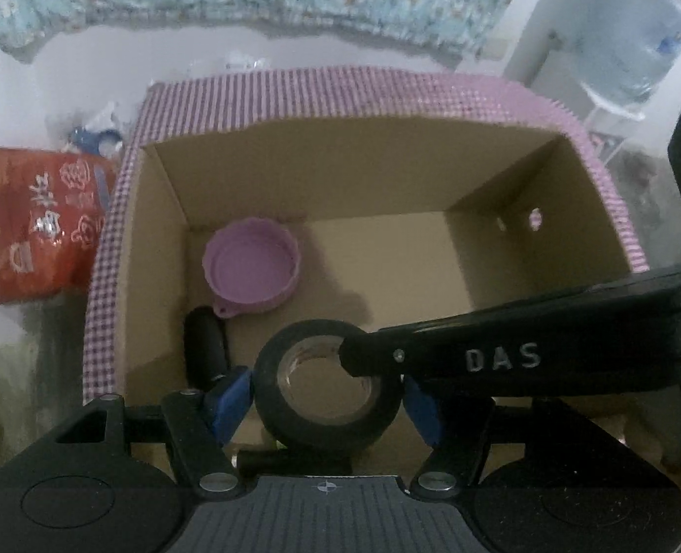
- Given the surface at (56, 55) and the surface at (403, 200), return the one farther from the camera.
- The surface at (56, 55)
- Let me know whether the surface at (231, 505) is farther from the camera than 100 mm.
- No
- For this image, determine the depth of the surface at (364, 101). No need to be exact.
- 369 mm
